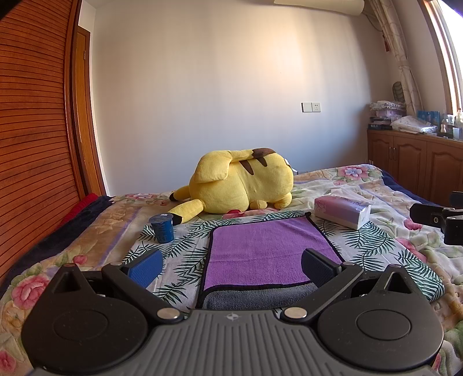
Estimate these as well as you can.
- Listing them right to left as the camera sees them, which should I name first, the yellow plush toy at column 240, row 185 or the tissue pack at column 343, row 211?
A. the tissue pack B. the yellow plush toy
- A.
- A rangefinder aimed at the yellow plush toy at column 240, row 185 accidentally measured the grey underside at column 255, row 298 instead. Is the resulting reading for the yellow plush toy at column 240, row 185 too low or too high?
A. too high B. too low
- B.
- Does nudging the grey underside at column 255, row 298 toward the right edge of the picture mean closing in on the blue cup at column 163, row 228 sideways?
A. no B. yes
- A.
- If a scanner bar swept this photo starting at its right side, which would it pass over sooner, the tissue pack at column 343, row 211 or the yellow plush toy at column 240, row 185?
A. the tissue pack B. the yellow plush toy
- A.
- Is it a mistake to try to cover the yellow plush toy at column 240, row 185 with a cloth cut exactly to the outline of the tissue pack at column 343, row 211?
A. yes B. no
- A.
